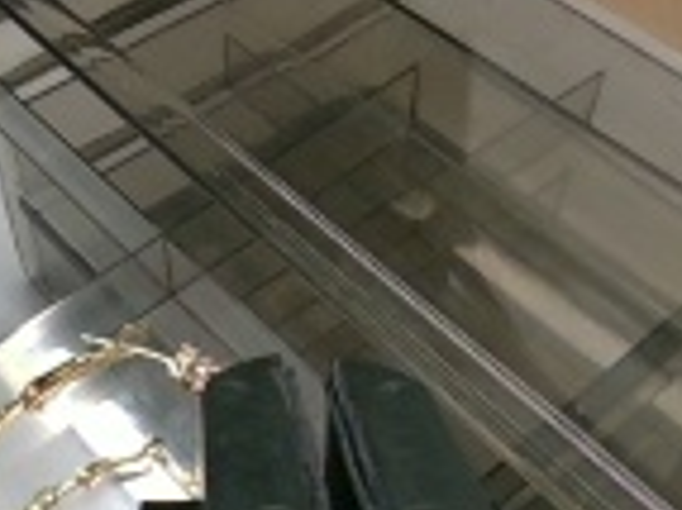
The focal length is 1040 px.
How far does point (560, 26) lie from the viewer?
285 mm

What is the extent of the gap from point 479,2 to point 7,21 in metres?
0.135

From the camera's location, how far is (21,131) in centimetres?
22.6

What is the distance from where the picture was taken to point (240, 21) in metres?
0.255

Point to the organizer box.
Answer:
(536, 283)

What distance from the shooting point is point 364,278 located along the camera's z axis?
16.4cm

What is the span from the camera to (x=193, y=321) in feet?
0.646

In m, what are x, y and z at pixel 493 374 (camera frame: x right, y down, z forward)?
(0.022, 0.018, 0.153)

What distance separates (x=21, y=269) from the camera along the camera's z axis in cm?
29.5

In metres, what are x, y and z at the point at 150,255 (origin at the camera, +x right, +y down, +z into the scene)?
(-0.037, 0.000, 0.199)

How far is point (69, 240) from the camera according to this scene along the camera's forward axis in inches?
9.78

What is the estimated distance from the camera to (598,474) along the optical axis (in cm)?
14.3

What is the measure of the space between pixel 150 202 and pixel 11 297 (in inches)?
4.48
